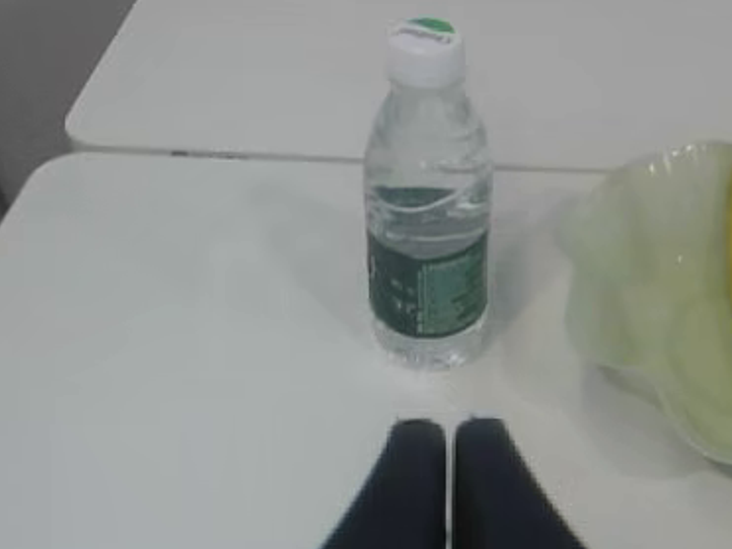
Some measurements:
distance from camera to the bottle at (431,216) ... 41.0 centimeters.
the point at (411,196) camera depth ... 40.7 centimeters.
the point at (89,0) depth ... 124.0 centimeters.
